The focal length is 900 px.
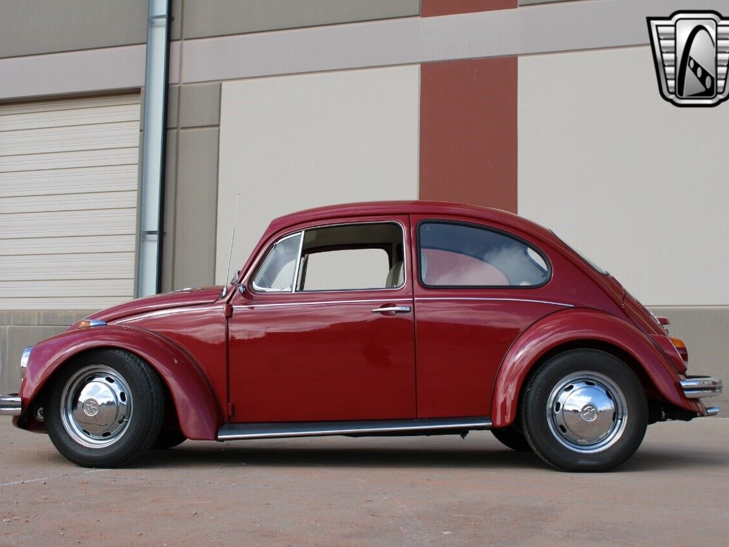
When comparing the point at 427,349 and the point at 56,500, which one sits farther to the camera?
the point at 427,349

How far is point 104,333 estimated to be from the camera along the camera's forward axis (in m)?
5.51

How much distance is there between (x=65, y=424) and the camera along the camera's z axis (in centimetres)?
551

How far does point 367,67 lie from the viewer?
12.5 m

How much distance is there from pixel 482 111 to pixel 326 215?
21.7ft

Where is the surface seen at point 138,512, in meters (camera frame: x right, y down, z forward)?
(-1.02, 1.08, 4.05)

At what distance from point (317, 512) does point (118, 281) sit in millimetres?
10195

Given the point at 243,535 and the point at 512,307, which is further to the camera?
the point at 512,307

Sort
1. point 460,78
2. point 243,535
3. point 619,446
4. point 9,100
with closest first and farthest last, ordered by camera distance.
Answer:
point 243,535 → point 619,446 → point 460,78 → point 9,100

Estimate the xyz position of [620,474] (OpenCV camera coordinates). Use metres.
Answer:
(1.49, 1.17, 5.25)

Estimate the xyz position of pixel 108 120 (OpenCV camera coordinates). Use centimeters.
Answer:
(-394, -235, 1387)

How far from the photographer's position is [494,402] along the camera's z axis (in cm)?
532

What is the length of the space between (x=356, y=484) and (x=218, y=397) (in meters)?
1.12

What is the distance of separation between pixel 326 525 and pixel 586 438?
6.79ft

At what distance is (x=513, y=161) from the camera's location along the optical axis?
38.6 ft

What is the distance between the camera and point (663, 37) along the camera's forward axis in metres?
11.4

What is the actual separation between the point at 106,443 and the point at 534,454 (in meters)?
2.92

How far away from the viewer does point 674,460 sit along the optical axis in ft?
20.1

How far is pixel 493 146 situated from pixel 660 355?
6.90 metres

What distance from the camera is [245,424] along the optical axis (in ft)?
18.0

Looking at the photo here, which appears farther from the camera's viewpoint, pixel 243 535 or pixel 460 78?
pixel 460 78

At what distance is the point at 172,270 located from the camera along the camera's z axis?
13.1 metres

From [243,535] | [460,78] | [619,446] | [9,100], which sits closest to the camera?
[243,535]
